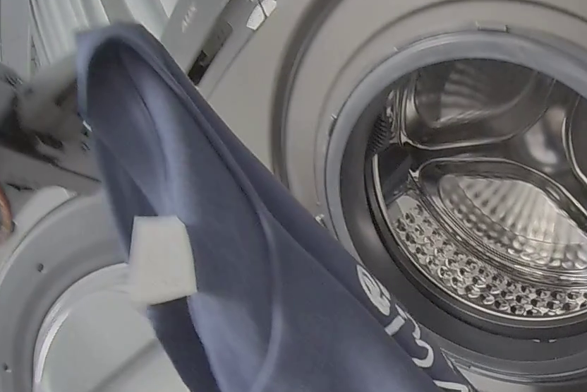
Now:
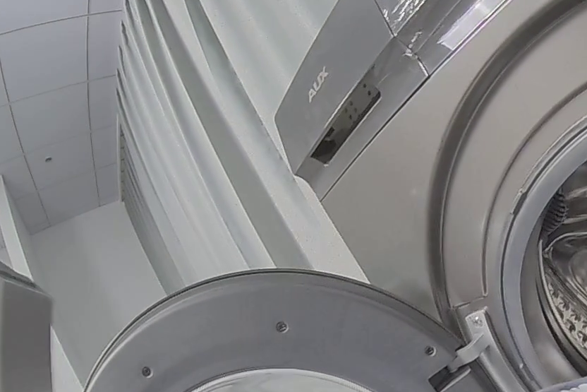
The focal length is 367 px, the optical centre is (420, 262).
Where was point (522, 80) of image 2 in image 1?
[336, 23]
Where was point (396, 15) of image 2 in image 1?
out of view
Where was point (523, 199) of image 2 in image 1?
[335, 123]
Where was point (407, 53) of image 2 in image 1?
out of view
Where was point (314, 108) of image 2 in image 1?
[186, 37]
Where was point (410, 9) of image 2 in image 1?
out of view
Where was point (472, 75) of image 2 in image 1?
[297, 17]
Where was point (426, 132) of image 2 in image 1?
[266, 63]
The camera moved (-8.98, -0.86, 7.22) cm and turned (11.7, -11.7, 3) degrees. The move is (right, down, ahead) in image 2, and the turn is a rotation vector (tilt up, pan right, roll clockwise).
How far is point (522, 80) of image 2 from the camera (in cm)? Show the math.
Same point in image 1: (336, 23)
Lens distortion: too large to triangulate
Estimated depth ~ 23.5 cm
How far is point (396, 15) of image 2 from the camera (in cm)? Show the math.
Same point in image 1: out of view, so can't triangulate
Estimated depth ~ 24.8 cm
